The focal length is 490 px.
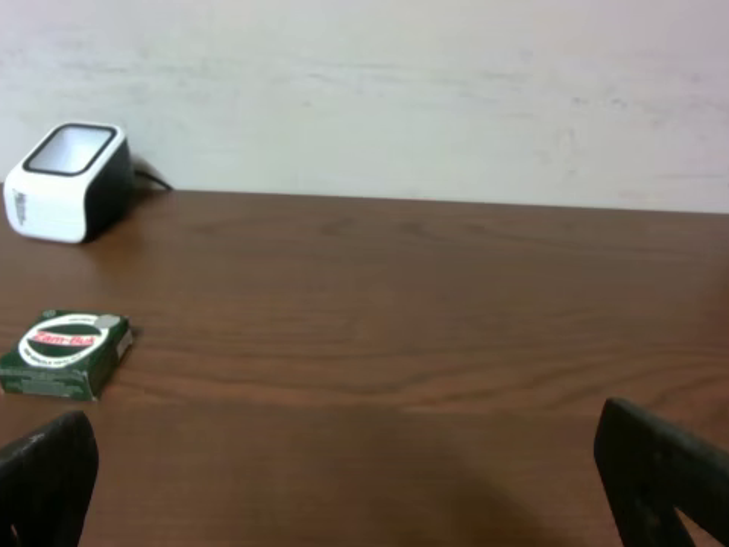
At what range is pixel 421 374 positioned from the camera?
35.6 cm

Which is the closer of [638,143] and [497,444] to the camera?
[497,444]

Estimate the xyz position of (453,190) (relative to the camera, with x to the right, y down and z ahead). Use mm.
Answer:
(110, -103, 623)

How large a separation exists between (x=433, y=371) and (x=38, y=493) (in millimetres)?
306

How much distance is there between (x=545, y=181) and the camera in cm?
62.3

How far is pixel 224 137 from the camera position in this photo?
0.57m

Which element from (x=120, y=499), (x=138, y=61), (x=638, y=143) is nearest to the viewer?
(x=120, y=499)

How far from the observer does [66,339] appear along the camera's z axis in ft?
1.05

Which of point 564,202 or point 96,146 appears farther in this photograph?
point 564,202

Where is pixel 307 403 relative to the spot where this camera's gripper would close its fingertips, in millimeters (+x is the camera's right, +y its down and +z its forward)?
(-32, 51, 229)

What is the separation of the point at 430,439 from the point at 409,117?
1.274 ft

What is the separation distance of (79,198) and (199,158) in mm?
166

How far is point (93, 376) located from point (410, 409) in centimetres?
20.7

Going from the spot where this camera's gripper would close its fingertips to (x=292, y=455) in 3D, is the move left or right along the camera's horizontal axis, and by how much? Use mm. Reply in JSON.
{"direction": "left", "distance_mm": 37}

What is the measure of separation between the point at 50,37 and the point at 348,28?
0.32 m

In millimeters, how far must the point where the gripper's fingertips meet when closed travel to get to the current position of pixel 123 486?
221

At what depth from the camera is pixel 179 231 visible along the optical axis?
1.673 feet

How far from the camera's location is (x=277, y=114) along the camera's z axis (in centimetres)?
56.3

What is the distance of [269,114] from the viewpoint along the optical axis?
562 millimetres

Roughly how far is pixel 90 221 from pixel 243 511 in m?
0.35

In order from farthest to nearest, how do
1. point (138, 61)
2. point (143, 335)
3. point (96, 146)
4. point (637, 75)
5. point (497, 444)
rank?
point (637, 75), point (138, 61), point (96, 146), point (143, 335), point (497, 444)

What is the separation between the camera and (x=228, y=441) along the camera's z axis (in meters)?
0.29

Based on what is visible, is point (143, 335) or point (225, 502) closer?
point (225, 502)

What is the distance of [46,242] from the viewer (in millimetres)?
470

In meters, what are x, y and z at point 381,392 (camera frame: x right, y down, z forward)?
(0.011, 0.081, 0.338)

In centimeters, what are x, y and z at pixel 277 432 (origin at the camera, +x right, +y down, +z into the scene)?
(-5.4, 9.8, 30.0)

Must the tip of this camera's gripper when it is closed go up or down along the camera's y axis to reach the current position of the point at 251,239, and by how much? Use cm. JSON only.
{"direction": "up", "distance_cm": 7.0}
